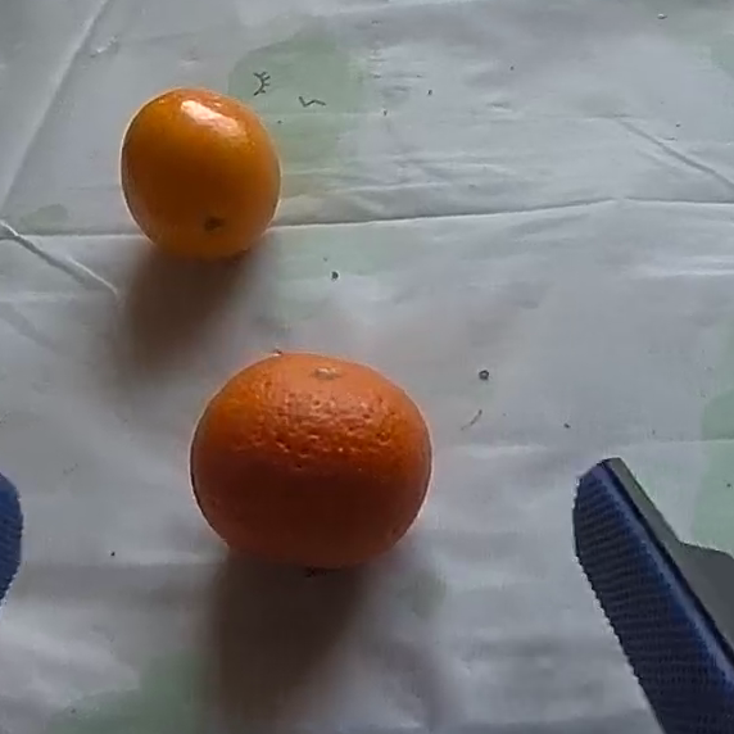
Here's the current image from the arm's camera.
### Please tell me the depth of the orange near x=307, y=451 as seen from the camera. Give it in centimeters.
11.4 centimeters

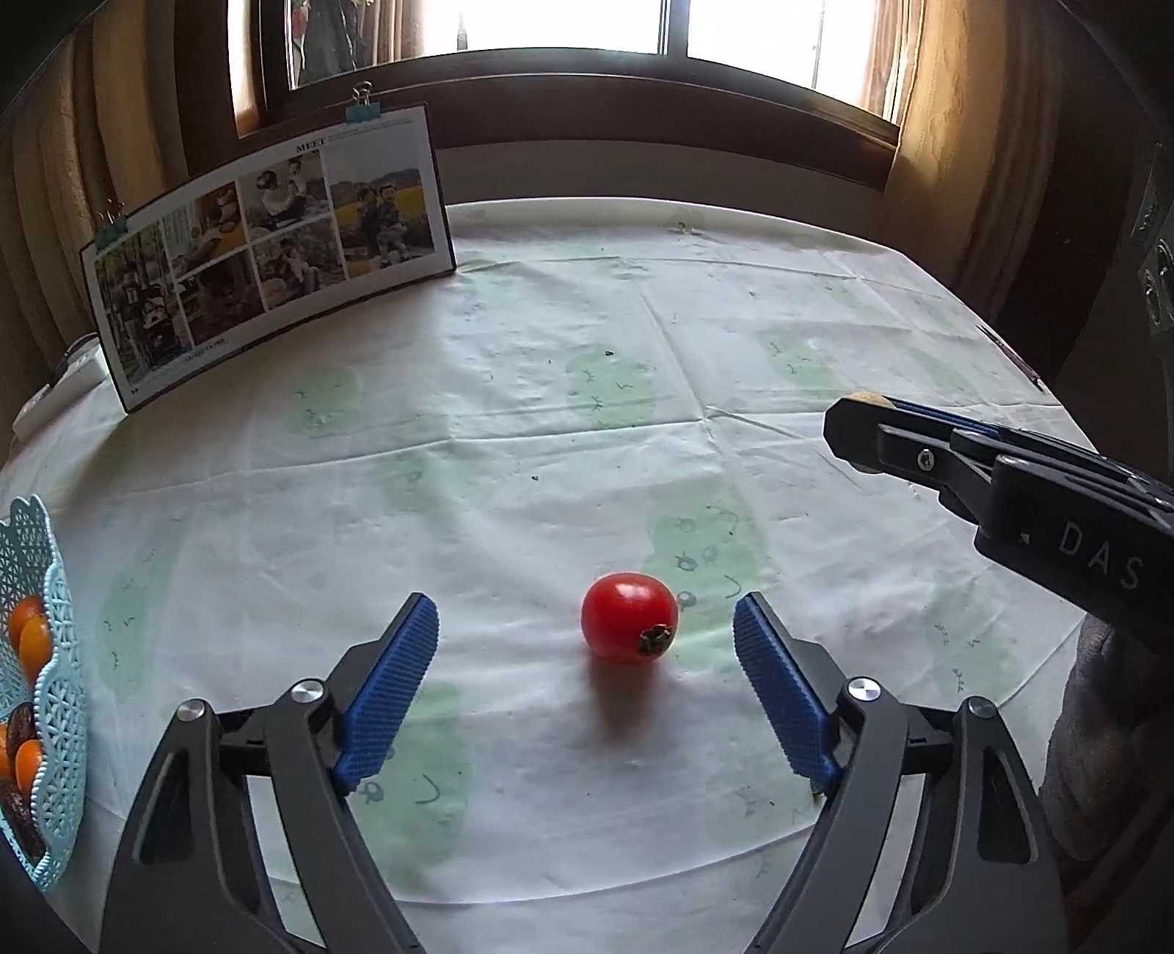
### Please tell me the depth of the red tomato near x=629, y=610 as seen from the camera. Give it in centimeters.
12.3 centimeters

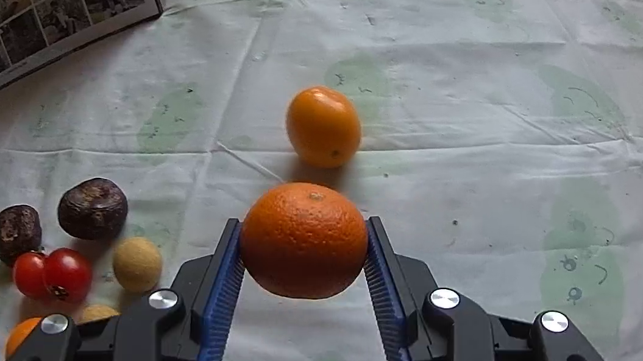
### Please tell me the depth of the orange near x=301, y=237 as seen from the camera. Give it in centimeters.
9.8 centimeters

